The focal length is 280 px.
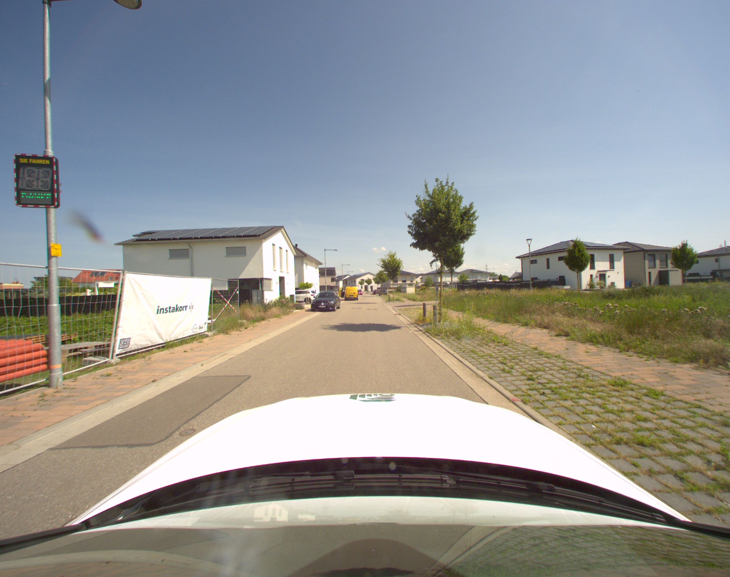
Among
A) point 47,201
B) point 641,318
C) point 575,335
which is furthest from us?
point 575,335

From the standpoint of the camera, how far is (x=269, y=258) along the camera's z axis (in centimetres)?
2308

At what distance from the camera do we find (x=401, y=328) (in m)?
10.8

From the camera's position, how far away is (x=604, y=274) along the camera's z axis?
4083 cm

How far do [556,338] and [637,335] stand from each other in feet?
5.51

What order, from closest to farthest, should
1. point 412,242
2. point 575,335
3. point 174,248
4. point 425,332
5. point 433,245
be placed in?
point 575,335 → point 425,332 → point 433,245 → point 412,242 → point 174,248

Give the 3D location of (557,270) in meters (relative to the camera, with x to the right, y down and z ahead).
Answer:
(30.39, -2.85, 43.29)

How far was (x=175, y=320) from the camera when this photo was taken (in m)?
7.65

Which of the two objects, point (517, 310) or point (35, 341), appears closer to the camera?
point (35, 341)

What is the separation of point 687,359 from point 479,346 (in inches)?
135

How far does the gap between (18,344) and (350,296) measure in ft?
116

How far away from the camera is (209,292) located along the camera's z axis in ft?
30.6

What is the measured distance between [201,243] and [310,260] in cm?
1866

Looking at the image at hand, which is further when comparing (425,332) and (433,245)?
(433,245)

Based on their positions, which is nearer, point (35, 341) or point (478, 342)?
point (35, 341)

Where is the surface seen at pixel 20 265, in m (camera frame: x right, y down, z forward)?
(-5.26, -0.35, 4.30)

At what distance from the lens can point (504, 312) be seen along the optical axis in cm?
1147

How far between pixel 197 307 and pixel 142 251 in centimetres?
1826

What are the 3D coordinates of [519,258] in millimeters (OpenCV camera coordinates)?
(27933, -5422, 49859)

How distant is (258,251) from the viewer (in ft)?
71.1

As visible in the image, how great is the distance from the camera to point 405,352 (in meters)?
6.75

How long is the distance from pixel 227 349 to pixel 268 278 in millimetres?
16336

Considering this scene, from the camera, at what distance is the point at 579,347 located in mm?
6113
